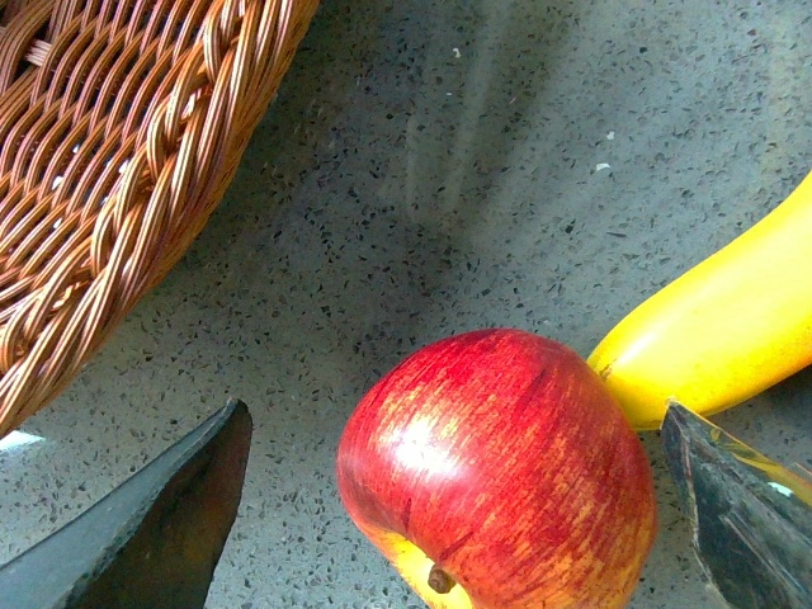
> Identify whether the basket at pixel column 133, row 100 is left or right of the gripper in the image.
left
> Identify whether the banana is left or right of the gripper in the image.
right
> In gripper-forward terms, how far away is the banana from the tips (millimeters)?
34
